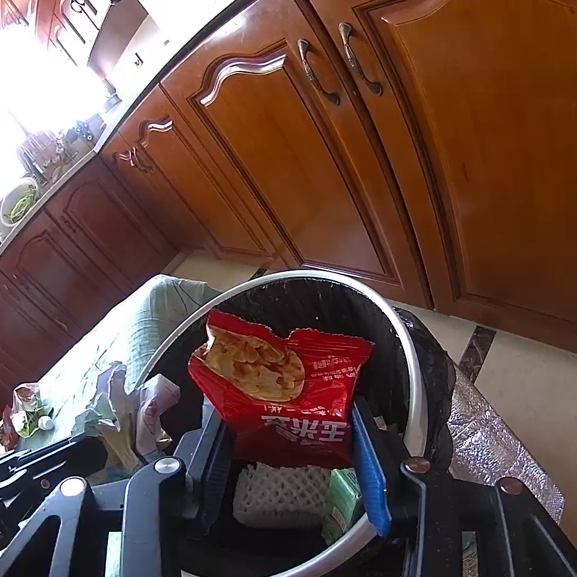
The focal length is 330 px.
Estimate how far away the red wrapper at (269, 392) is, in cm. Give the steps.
True span ≈ 5.2 cm
Opposite edges: (192, 378), (348, 408)
Span in pixels = sqrt((348 - 192)^2 + (408 - 378)^2) = 159 px
Distance = focal length * true span / span in pixels = 330 * 5.2 / 159 = 10.8 cm
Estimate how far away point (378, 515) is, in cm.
7.1
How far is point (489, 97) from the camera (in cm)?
25.2
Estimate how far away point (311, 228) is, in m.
0.720
